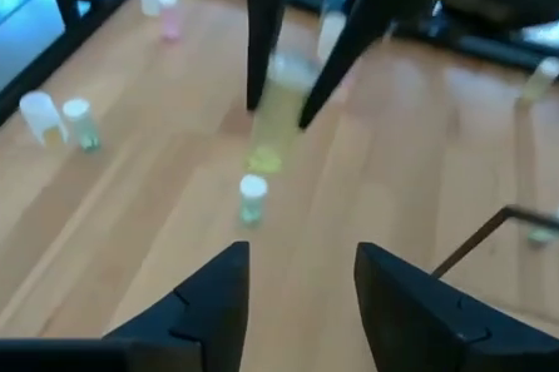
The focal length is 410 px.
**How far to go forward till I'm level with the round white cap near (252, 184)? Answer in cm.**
28.1

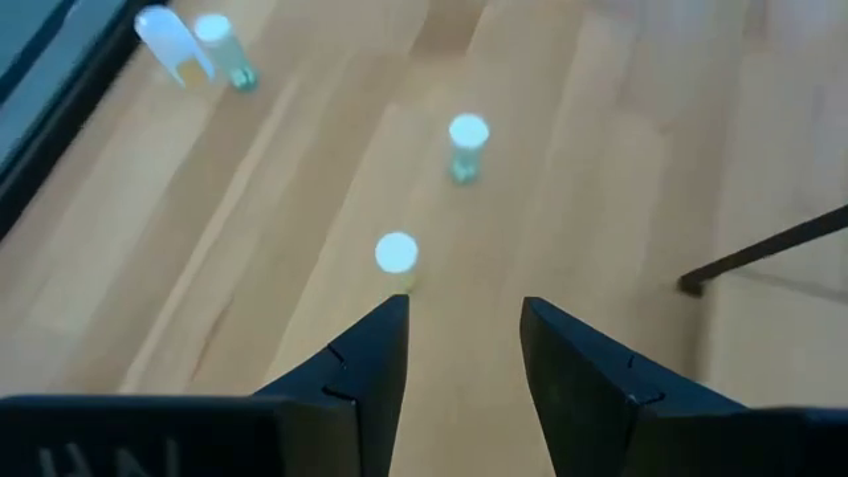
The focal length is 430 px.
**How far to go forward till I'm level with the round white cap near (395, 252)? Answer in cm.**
15.0

